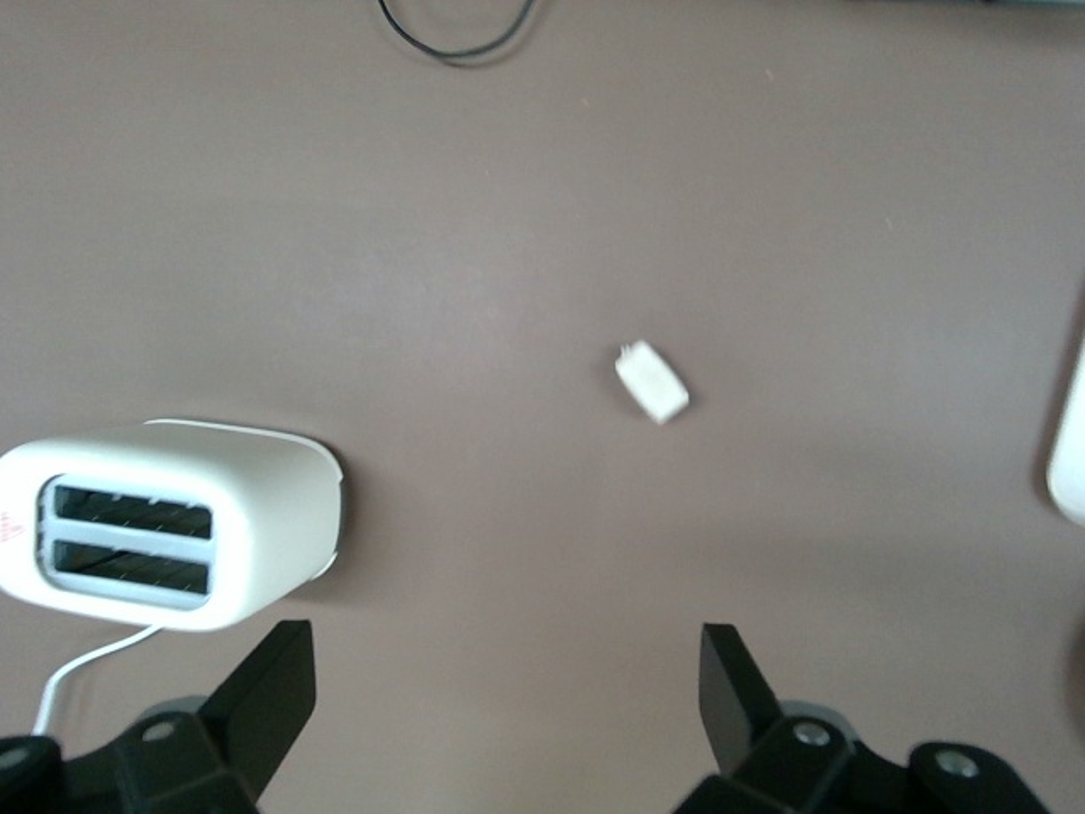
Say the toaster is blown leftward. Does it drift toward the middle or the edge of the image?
the edge
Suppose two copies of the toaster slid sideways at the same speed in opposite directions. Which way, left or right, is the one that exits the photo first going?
left
